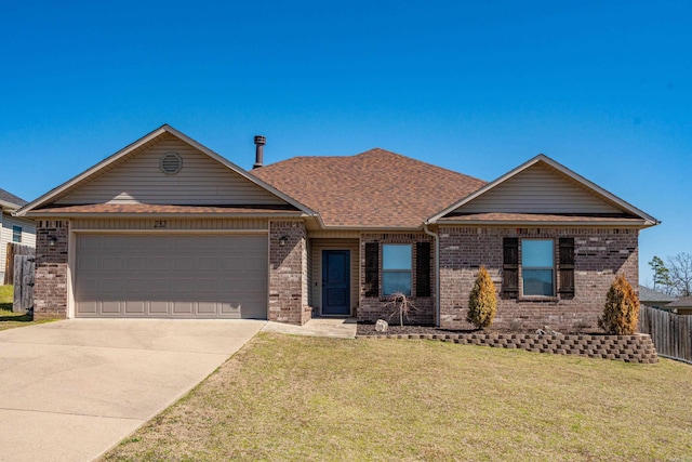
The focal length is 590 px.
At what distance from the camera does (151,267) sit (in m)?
14.4

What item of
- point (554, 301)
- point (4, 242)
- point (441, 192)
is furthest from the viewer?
point (4, 242)

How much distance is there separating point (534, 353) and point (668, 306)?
68.7 feet

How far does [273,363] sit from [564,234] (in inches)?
341

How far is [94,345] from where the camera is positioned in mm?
10789

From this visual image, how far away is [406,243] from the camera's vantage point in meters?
16.6

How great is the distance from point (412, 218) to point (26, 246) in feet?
65.1

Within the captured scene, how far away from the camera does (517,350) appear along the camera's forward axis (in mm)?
13633

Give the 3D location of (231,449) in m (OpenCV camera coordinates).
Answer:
(-1.17, 2.25, 6.08)

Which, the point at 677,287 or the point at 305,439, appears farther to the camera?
the point at 677,287

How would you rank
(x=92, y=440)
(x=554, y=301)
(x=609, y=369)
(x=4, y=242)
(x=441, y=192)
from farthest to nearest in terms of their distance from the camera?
(x=4, y=242)
(x=441, y=192)
(x=554, y=301)
(x=609, y=369)
(x=92, y=440)

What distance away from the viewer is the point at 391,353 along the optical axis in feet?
39.1

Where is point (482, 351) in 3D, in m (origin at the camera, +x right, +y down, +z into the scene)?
(3.03, 2.66, 13.07)

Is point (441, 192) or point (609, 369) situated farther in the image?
point (441, 192)

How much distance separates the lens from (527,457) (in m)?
6.50

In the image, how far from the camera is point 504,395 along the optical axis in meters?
9.18

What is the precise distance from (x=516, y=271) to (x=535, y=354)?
95.9 inches

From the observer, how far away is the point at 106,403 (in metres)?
7.25

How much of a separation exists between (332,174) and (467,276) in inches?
298

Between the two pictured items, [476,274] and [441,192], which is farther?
[441,192]

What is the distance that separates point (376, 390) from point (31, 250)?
22.9 meters

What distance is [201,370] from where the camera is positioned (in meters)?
9.27

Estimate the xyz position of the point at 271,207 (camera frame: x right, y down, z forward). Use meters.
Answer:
(-1.81, -0.58, 14.41)
